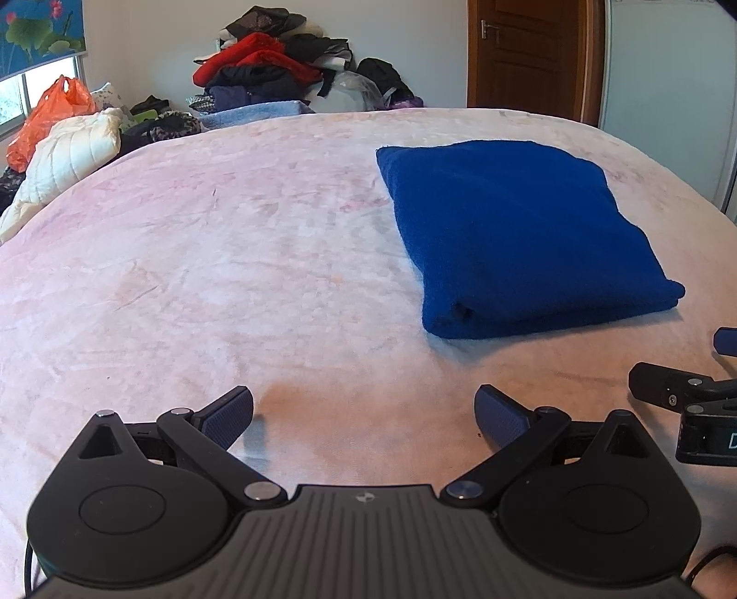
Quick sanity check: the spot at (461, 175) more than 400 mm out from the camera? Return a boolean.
false
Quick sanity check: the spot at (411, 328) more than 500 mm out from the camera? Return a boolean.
false
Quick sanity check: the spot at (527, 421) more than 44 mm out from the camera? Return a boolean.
true
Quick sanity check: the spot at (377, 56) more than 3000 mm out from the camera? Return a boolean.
false
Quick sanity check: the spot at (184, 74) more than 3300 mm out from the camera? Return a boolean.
false
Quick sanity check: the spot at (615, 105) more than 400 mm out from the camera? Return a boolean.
true
